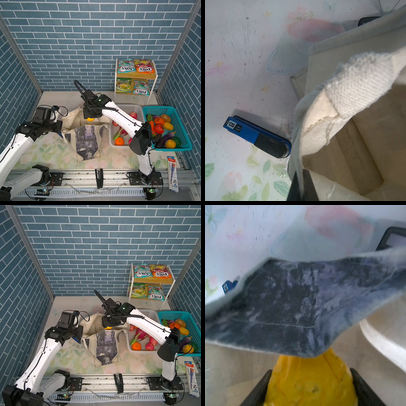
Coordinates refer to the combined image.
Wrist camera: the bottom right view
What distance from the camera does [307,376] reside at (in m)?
0.066

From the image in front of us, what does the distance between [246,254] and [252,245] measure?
34mm

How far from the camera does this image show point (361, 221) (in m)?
0.267

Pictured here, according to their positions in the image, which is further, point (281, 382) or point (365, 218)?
point (365, 218)

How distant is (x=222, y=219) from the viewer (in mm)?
382

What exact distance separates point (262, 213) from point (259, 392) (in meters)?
0.415

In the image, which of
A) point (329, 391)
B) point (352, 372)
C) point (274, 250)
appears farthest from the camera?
point (274, 250)

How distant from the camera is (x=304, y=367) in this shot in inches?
2.74

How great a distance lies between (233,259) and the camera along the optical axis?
36.8cm

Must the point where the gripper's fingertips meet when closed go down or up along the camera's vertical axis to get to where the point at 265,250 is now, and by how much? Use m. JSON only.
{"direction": "up", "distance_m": 0.200}

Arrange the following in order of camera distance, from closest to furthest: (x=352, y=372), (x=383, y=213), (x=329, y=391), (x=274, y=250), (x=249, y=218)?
(x=329, y=391) < (x=352, y=372) < (x=383, y=213) < (x=274, y=250) < (x=249, y=218)

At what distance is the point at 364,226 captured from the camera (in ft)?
0.871

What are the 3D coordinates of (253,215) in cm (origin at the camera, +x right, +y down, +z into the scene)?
(-15.3, -24.8, 34.9)

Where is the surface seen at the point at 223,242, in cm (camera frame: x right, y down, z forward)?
(-26.4, -18.7, 38.0)

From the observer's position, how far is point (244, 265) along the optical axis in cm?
35.6

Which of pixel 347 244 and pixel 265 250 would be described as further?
pixel 265 250

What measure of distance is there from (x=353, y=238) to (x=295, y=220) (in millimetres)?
159

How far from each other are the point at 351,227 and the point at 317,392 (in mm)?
322

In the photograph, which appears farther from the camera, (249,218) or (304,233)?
(249,218)

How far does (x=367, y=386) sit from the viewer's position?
68mm

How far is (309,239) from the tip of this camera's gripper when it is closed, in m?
0.299

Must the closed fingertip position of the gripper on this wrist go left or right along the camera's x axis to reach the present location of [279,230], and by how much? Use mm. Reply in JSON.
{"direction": "left", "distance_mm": 76}

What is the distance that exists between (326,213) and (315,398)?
0.353 meters

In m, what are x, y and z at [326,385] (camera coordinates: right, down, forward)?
(0.012, 0.043, 0.063)

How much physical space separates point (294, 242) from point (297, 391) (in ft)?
1.059

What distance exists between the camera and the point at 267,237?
1.100 ft

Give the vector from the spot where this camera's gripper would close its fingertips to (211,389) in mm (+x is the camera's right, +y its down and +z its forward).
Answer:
(-134, 56, 66)
